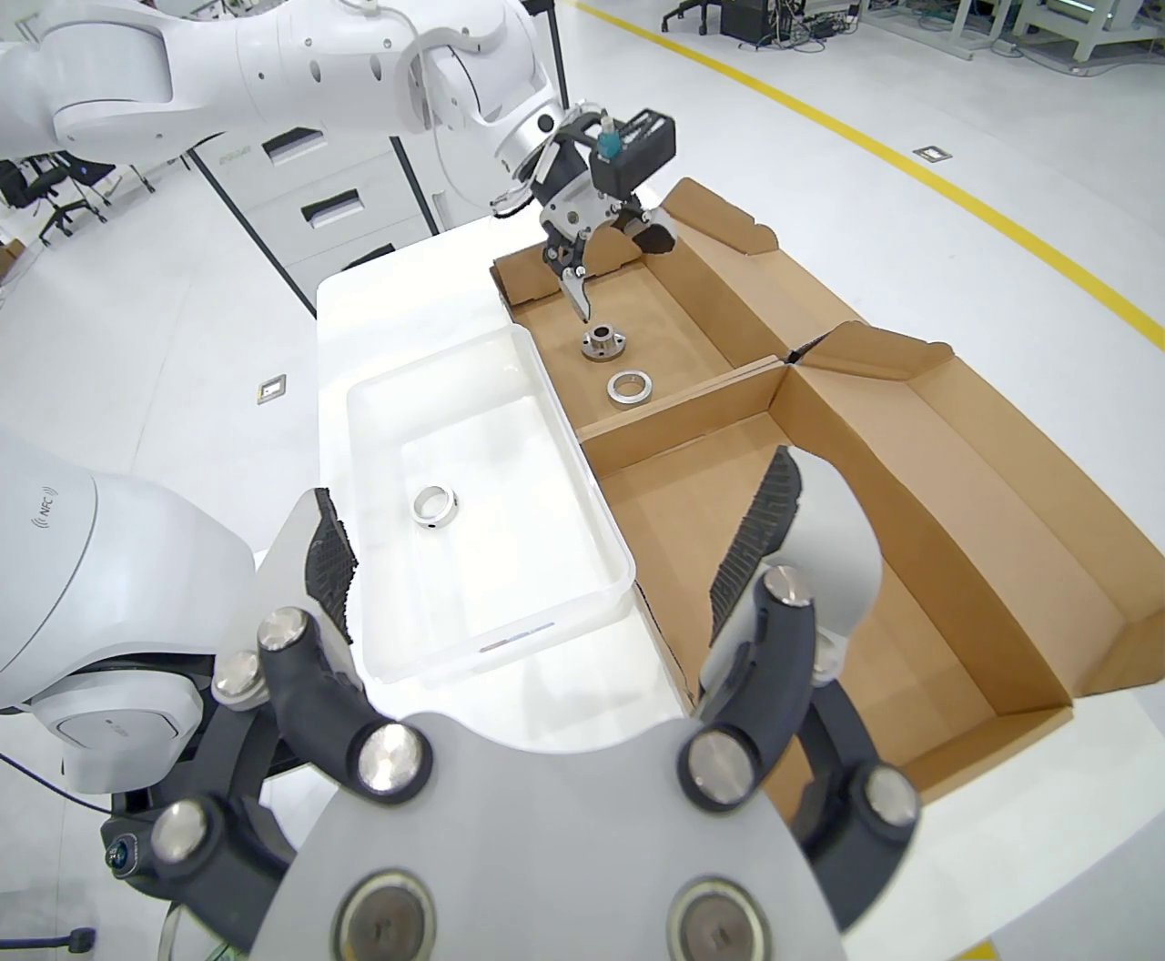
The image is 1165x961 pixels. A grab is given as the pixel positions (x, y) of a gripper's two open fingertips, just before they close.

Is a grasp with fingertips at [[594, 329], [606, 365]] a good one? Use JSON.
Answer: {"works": true}

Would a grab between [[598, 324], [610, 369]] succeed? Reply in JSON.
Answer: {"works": true}

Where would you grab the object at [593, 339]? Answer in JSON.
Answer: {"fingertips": [[572, 347], [634, 340]]}

